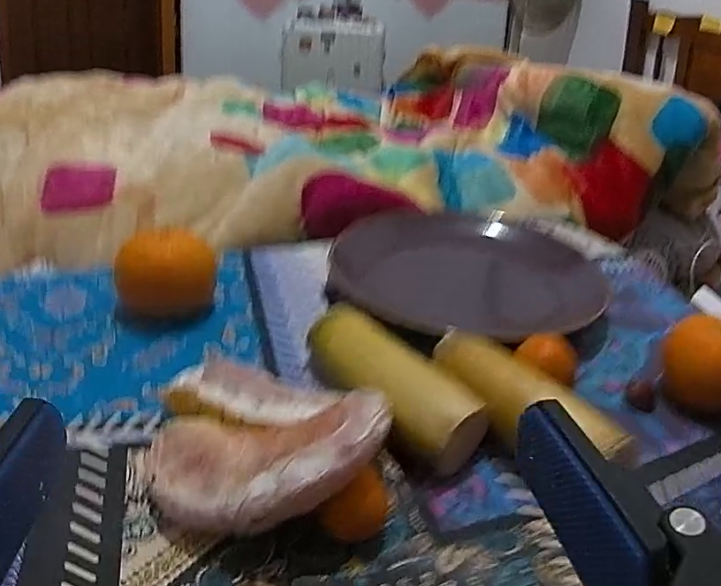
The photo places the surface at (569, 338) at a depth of 326 millimeters.
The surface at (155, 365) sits 283 millimeters from the camera.
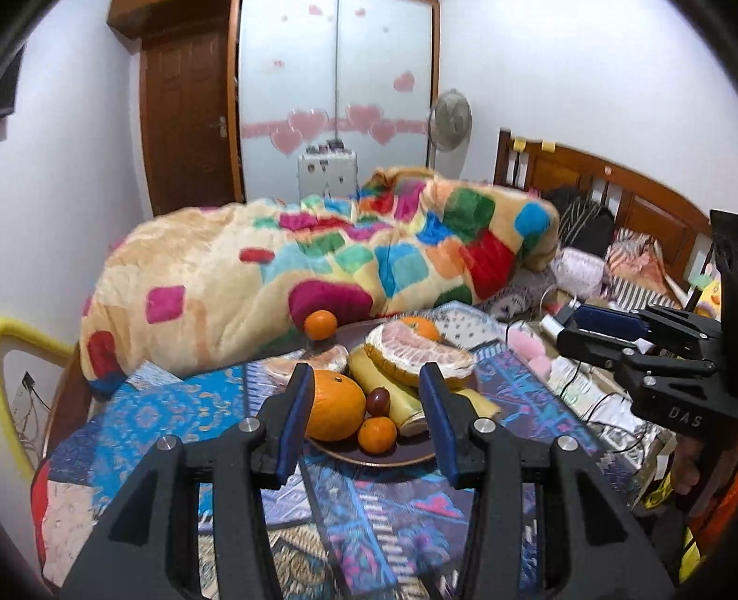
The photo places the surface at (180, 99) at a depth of 1592 millimeters.
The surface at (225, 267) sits 542 millimeters from the camera.
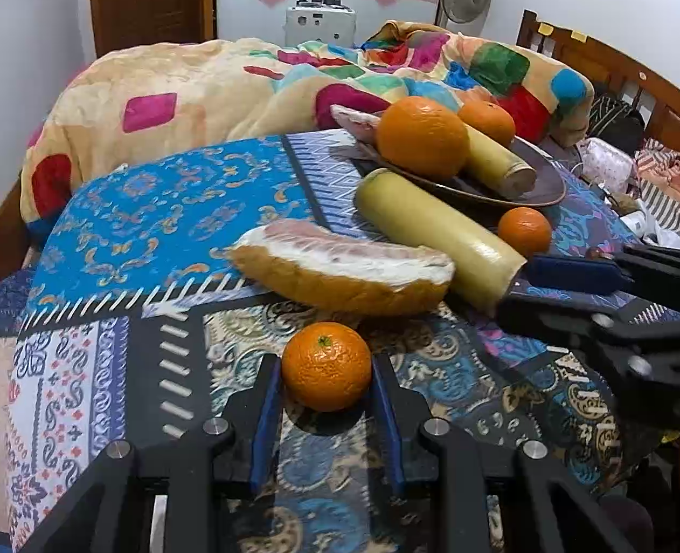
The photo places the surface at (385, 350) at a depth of 143 millimeters.
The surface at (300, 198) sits 222 millimeters from the camera.
